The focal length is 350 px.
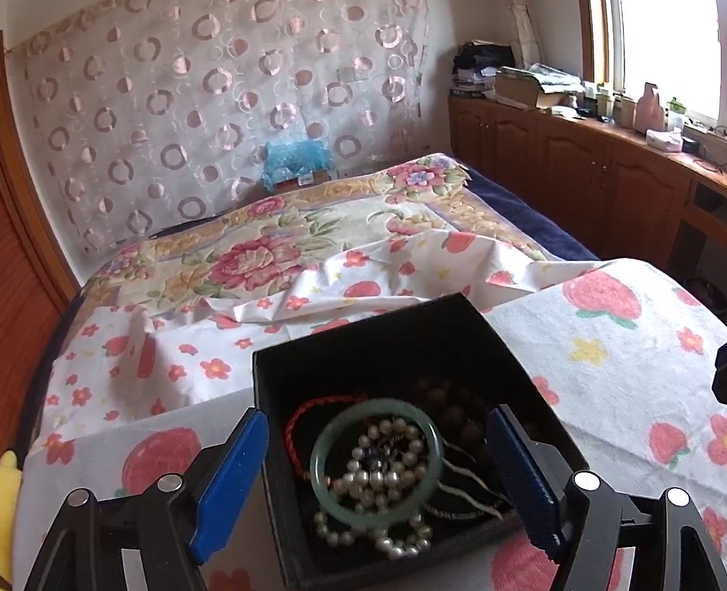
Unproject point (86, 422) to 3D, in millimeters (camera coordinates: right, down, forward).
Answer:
(-508, 217, 457)

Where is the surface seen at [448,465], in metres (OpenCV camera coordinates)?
(0.042, 0.084, 0.156)

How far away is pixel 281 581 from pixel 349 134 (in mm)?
1990

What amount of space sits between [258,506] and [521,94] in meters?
1.767

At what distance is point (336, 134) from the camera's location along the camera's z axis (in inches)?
71.26

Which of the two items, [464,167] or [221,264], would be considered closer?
[221,264]

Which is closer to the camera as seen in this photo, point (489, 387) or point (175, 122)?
point (489, 387)

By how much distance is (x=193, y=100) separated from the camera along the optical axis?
4.712ft

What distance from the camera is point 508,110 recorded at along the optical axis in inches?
57.03

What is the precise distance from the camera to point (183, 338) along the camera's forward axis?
0.579 meters

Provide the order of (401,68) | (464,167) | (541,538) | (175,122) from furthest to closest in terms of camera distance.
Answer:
(401,68) > (175,122) > (464,167) > (541,538)

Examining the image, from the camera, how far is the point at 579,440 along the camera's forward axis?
16.7cm

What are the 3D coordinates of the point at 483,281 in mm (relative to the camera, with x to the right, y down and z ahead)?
(206, -26, 582)

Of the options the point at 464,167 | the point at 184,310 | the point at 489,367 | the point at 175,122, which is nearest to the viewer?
the point at 489,367

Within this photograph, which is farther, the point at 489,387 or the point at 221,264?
the point at 221,264

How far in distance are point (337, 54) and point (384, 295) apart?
5.031 feet

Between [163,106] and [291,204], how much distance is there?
1037 mm

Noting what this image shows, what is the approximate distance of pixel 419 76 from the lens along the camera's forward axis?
1.717m

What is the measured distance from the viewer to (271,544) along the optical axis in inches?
5.84

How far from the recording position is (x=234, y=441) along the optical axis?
91mm

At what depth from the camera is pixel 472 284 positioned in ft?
2.061

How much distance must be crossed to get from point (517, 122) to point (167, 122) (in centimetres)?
174.3

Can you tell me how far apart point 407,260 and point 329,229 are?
339 mm
